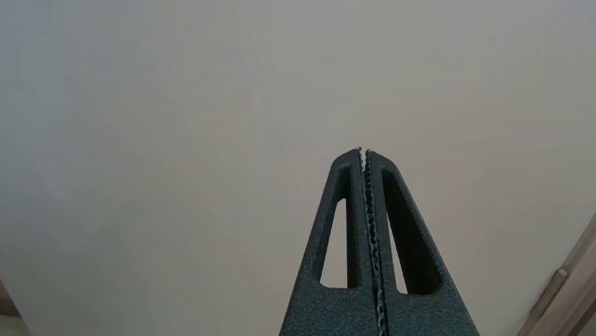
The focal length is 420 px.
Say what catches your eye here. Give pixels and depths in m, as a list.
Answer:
- bare door (230, 80): 0.473 m

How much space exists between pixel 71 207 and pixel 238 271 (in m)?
0.259

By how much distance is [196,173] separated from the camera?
21.64 inches

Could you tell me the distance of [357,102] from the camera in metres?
0.477

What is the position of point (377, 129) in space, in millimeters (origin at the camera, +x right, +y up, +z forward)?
(96, 46, 495)

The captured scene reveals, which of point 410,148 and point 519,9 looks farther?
point 410,148

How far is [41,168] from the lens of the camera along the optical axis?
56.0 centimetres

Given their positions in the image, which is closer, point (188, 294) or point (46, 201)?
point (46, 201)

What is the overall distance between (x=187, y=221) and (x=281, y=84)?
25.7cm

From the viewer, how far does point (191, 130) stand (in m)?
0.513

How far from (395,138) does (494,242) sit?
0.802ft

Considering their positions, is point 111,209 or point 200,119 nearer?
point 200,119

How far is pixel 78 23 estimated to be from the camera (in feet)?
1.472

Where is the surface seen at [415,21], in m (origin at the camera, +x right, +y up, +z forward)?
(0.122, 0.151, 0.421)

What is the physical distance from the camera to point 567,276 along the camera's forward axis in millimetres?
600

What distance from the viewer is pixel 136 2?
0.432 metres

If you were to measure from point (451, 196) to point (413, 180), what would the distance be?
62 mm

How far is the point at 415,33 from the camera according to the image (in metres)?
0.428
